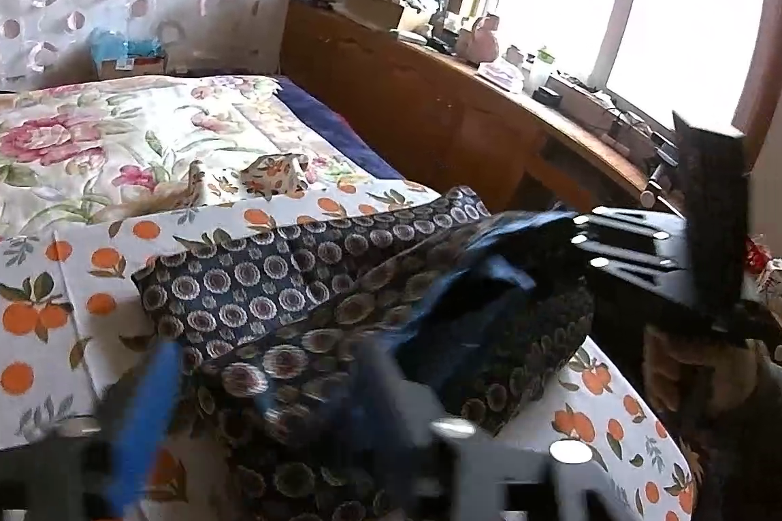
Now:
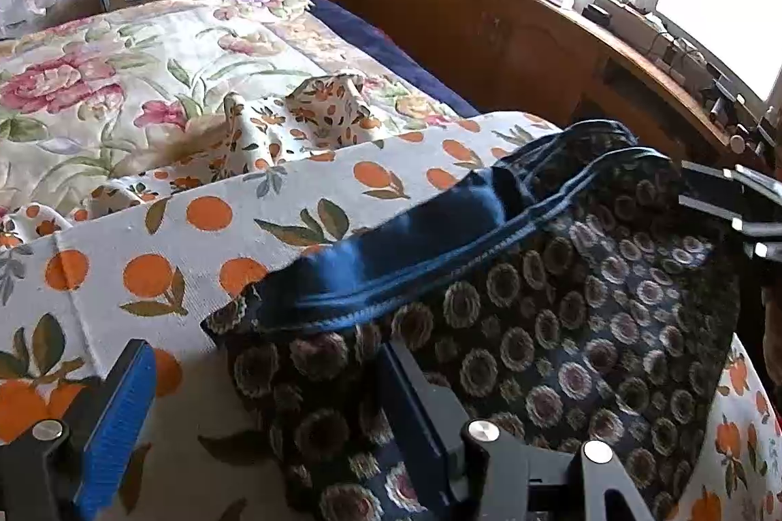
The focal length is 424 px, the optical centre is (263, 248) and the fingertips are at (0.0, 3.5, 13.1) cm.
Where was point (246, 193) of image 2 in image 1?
[170, 221]
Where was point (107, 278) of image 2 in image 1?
[82, 257]
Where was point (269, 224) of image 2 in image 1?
[181, 239]
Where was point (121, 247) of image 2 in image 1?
[92, 242]
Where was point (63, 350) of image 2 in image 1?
[52, 289]
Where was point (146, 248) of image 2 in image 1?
[106, 244]
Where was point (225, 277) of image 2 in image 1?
[149, 262]
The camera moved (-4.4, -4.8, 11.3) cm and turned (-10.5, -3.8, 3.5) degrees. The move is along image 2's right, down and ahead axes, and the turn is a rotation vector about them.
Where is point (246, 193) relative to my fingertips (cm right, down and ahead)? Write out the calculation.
Match in image 1: (170, 221)
Lens distortion: small
Corrected for the turn = (170, 221) rotated by (10.5, 3.8, -3.5) degrees = (193, 147)
Parallax in x = 193 - 246 = -53 px
Pixels from centre = 193 - 263 = -70 px
Depth = (focal length * move right - pixels from centre * move ahead) / parallax = (424 * (-4.4) - (-70) * 11.3) / (-53) = (-1865.6 - (-791)) / (-53) = -1074.6 / (-53) = 20.3 cm
Right of the camera = (x - centre x) * depth / focal length = (246 - 263) * 20.3 / 424 = -0.8 cm
Down from the camera = (y - centre y) * depth / focal length = (193 - 248) * 20.3 / 424 = -2.6 cm
Offset = (right, down, depth) - fingertips = (-0.8, -2.6, 20.3) - (0.0, 3.5, 13.1) = (-0.8, -6.1, 7.2) cm
Is that point where the fingertips would close? no
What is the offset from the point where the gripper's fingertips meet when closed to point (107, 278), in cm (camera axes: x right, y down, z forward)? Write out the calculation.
Match in image 1: (82, 257)
Lens distortion: small
Corrected for the turn = (82, 257) rotated by (10.5, 3.8, -3.5) degrees = (111, 190)
Parallax in y = 190 - 278 = -88 px
Pixels from centre = 190 - 248 = -58 px
Depth = (focal length * move down - pixels from centre * move ahead) / parallax = (424 * (-4.8) - (-58) * 11.3) / (-88) = (-2035.2 - (-655.4)) / (-88) = -1379.8 / (-88) = 15.7 cm
Right of the camera ~ -6.1 cm
Down from the camera ~ 1.2 cm
Offset = (right, down, depth) - fingertips = (-6.1, 1.2, 15.7) - (0.0, 3.5, 13.1) = (-6.1, -2.3, 2.6) cm
Is that point where the fingertips would close? no
